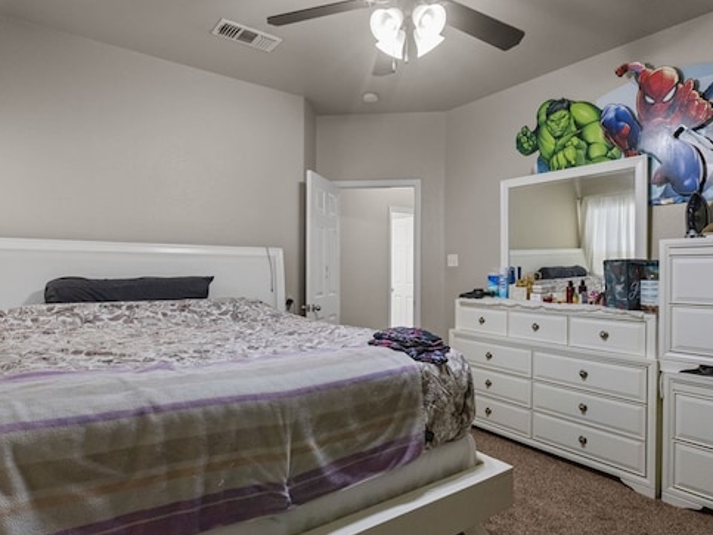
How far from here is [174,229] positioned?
3309 millimetres

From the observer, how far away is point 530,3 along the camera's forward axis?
2.51 m

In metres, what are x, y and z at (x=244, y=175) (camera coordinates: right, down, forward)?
(-0.90, -0.74, 3.62)

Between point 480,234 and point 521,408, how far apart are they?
1.54m

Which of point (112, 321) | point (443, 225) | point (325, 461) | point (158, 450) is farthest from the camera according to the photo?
point (443, 225)

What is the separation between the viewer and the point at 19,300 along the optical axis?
2.69 m

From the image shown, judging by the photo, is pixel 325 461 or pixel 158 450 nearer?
pixel 158 450

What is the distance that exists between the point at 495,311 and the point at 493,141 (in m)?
1.51

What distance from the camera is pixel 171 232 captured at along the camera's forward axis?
10.8ft

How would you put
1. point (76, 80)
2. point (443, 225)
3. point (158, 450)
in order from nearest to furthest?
point (158, 450) < point (76, 80) < point (443, 225)

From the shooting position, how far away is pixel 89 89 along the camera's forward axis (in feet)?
9.87

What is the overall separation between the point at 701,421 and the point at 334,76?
10.2 feet

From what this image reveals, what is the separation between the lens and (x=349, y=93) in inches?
150

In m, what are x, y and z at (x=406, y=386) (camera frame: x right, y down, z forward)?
(0.17, 0.41, 1.54)

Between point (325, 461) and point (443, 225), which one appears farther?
point (443, 225)

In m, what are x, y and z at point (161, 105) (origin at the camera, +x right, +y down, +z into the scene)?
(-1.40, -1.16, 3.27)

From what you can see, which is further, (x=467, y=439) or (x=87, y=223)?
(x=87, y=223)

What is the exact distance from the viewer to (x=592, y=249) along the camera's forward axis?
3.01 m

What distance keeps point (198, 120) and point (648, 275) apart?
3167 millimetres

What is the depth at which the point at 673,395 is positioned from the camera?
2210mm

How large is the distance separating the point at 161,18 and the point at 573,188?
9.43 ft

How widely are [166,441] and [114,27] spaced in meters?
2.81

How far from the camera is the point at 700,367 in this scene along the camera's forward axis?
219 cm
